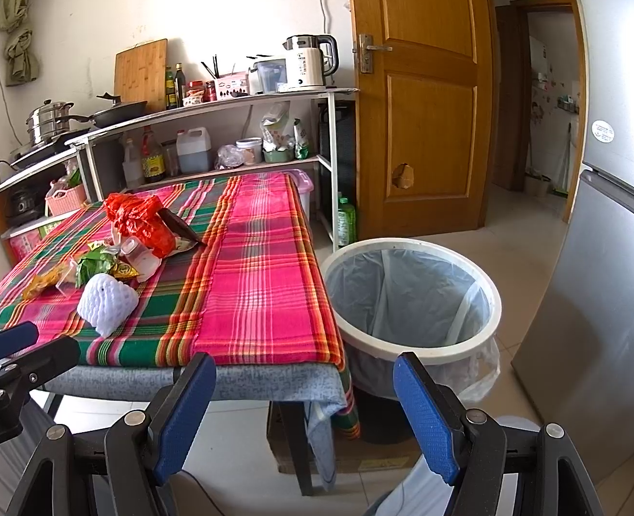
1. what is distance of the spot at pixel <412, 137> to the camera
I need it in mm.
1238 mm from the camera.
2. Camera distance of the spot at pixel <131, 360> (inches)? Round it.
It's 8 in away.
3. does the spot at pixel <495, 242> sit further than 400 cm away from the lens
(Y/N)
N
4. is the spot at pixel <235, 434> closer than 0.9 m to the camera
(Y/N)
Y
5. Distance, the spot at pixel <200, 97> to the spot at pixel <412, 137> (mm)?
roughly 981 mm
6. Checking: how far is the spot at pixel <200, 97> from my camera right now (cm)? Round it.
That's 116 cm.
